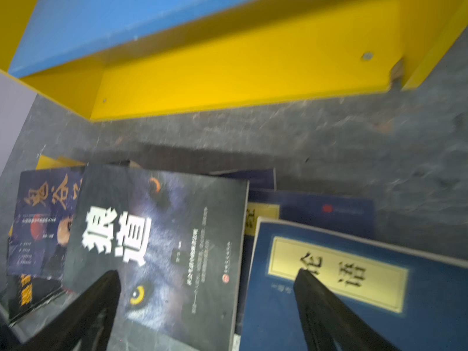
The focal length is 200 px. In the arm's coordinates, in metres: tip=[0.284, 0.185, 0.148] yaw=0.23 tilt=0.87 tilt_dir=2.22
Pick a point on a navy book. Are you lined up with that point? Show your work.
Navy book: pixel (436, 321)
Going straight down, the gripper lands at: (249, 260)
Error right in the picture ~ 0.118 m
Error up in the picture ~ -0.033 m
Picture right, in the arm's axes = (cos(yaw), sin(yaw)) = (cos(0.23), sin(0.23)) = (0.974, 0.228)
Picture up, in the arm's axes = (-sin(yaw), cos(yaw)) = (-0.228, 0.974)
Move = error right * picture right + error up * picture up = 0.118 * (0.974, 0.228) + (-0.033) * (-0.228, 0.974) = (0.122, -0.005) m
Target = tip + move = (0.284, 0.185) + (0.122, -0.005) = (0.406, 0.180) m
Length of the move = sqrt(0.122**2 + (-0.005)**2) = 0.122 m
Lined up (within 0.02 m)? 0.122 >= 0.02, so no
